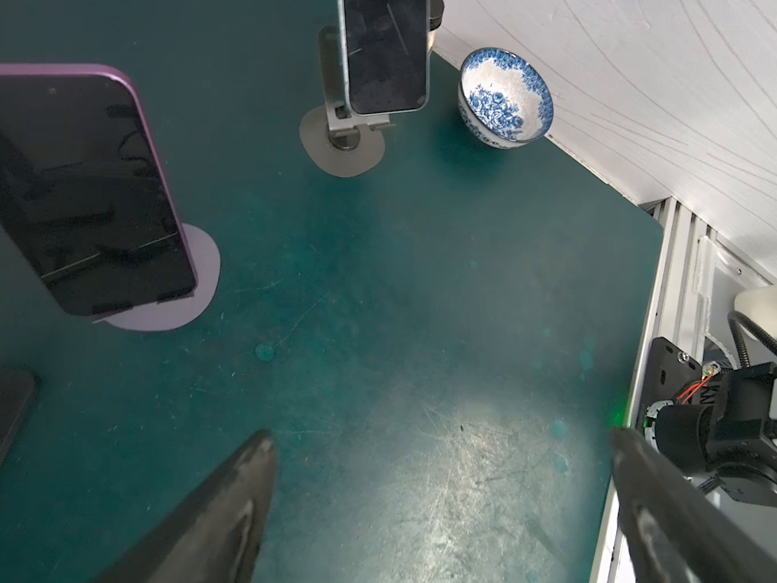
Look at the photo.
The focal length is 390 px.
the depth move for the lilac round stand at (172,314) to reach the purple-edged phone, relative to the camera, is closer
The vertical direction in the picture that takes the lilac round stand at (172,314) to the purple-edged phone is up.
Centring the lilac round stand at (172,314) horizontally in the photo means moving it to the right.
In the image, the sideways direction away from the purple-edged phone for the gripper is right.
